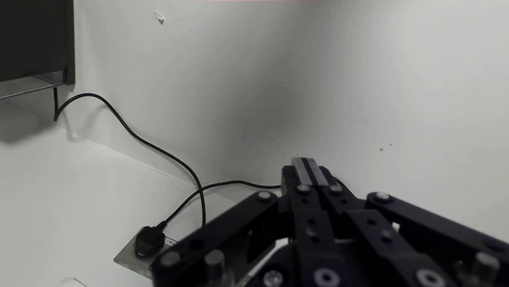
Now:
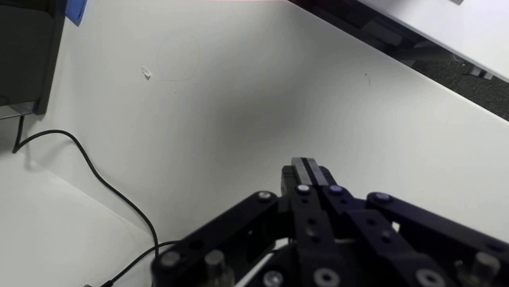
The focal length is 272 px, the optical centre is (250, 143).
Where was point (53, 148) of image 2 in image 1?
[89, 116]
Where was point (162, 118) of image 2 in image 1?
[183, 62]
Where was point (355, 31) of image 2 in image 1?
out of view
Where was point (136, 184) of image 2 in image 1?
[170, 136]
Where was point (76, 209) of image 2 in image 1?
[121, 168]
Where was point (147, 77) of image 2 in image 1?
[161, 21]
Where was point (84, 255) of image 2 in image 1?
[136, 204]
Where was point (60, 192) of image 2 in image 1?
[104, 156]
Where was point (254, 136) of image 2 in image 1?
[277, 59]
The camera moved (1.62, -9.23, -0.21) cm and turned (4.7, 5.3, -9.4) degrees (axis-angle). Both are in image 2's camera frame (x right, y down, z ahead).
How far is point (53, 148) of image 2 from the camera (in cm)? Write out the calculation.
In image 1: (89, 116)
Lens distortion: small
Without the rotation = (89, 116) rotated by (-4.7, -5.3, 9.4) degrees = (60, 108)
Parallax in y = 108 − 148 = -40 px
Pixels from centre = 108 − 143 = -35 px
Depth = (focal length × move down − pixels from centre × move ahead) ÷ parallax = (272 × (-9.23) − (-35) × (-0.21)) ÷ (-40) = (-2510.56 − 7.35) ÷ (-40) = -2517.91 ÷ (-40) = 62.9 cm
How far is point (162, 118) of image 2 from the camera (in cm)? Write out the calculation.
In image 1: (183, 62)
Lens distortion: small
Without the rotation = (183, 62) rotated by (-4.7, -5.3, 9.4) degrees = (170, 72)
Parallax in y = 72 − 118 = -46 px
Pixels from centre = 72 − 143 = -71 px
Depth = (focal length × move down − pixels from centre × move ahead) ÷ parallax = (272 × (-9.23) − (-71) × (-0.21)) ÷ (-46) = (-2510.56 − 14.91) ÷ (-46) = -2525.47 ÷ (-46) = 54.9 cm
